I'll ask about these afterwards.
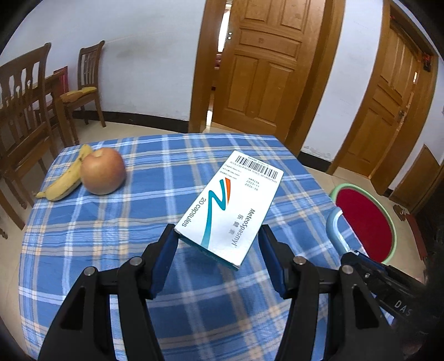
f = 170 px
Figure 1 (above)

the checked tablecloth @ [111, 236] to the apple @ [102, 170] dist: 0.085 m.
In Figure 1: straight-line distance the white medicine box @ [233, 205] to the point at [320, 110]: 1.339 m.
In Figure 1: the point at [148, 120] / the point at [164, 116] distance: 0.174 m.
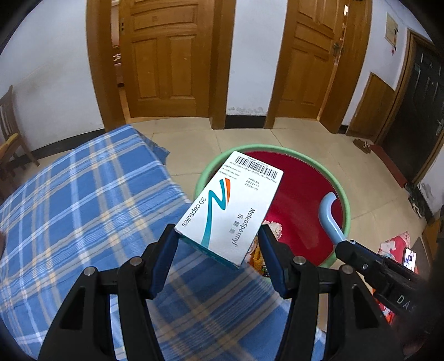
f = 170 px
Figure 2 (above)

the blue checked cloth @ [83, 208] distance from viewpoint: 0.177 m.
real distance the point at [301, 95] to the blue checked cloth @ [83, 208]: 1.892 m.
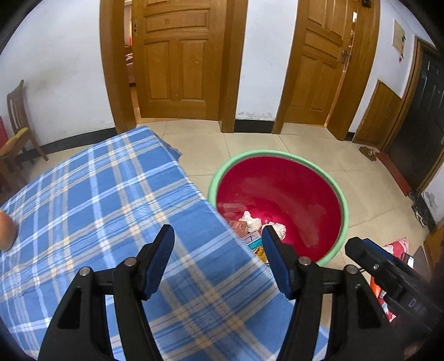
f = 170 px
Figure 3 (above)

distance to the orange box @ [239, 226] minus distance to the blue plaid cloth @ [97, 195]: 0.213 m.
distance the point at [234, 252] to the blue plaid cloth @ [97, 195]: 0.220 m.
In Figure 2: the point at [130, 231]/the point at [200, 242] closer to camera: The point at [200, 242].
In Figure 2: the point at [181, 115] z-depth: 1.427 m.
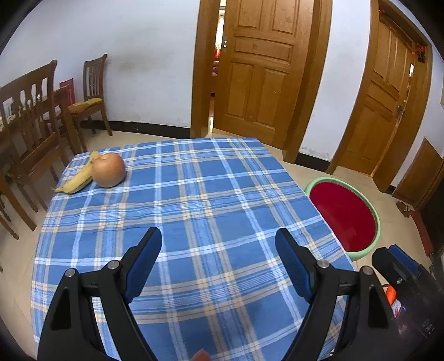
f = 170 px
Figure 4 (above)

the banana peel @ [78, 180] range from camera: 0.260 m.
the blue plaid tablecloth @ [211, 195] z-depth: 0.311 m.
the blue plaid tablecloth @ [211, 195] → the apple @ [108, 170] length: 0.198 m.
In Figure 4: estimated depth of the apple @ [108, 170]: 0.263 m.
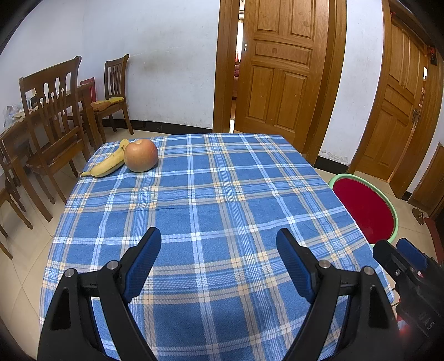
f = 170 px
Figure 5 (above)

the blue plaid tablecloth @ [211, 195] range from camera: 0.289 m.
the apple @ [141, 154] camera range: 0.293 m.
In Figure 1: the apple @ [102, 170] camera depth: 0.185 m.
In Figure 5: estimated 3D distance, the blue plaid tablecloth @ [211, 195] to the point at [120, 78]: 1.728 m.
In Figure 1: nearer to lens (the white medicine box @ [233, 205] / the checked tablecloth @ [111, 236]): The white medicine box.
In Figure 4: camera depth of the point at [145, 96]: 1.334 m.
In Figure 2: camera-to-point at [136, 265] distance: 0.070 m.
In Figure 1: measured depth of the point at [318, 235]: 0.226 m.
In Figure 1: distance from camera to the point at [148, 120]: 1.431 m.
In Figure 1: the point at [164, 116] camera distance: 1.394 m.
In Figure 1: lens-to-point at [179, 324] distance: 0.122 m.
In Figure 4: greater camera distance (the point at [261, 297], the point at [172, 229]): The point at [172, 229].
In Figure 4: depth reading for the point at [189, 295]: 0.178 m.
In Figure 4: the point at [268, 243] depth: 0.246 m.
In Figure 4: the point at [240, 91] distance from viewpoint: 1.450 m.
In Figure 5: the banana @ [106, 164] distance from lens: 0.297 m.
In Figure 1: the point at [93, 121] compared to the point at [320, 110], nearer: The point at [320, 110].
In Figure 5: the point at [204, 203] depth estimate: 0.275 m.
